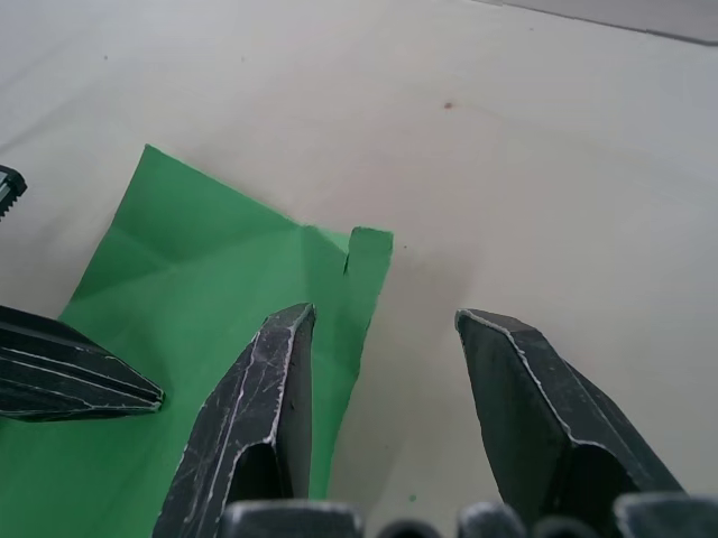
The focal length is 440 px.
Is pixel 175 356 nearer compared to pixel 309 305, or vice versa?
pixel 309 305

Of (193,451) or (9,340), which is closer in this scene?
(193,451)

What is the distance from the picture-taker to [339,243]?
0.142m

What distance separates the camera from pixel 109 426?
5.35 inches

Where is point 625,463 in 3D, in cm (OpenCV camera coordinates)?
(3.5, 2.6, 5.7)

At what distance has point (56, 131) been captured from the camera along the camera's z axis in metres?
0.229

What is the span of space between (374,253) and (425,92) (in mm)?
85

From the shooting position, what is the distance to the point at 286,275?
0.137 m

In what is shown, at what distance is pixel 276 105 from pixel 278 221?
0.067 metres

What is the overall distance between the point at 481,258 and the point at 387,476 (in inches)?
2.70

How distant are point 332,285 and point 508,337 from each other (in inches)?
2.50

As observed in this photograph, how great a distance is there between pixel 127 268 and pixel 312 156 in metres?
0.083

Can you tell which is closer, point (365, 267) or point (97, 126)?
point (365, 267)

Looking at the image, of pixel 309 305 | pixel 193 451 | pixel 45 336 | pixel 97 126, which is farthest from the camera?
pixel 97 126

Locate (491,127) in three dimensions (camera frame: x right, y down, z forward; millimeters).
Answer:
(51, -53, 167)

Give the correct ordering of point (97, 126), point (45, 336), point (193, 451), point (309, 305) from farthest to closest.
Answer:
point (97, 126) > point (45, 336) > point (309, 305) > point (193, 451)

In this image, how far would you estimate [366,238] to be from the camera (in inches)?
5.73

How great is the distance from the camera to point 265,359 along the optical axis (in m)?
0.071

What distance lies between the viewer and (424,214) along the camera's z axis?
15.0 cm

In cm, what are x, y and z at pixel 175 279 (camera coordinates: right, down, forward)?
(-6.6, 0.5, 15.8)

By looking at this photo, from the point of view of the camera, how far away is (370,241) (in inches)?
5.69

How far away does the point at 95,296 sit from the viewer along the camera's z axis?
0.537 feet
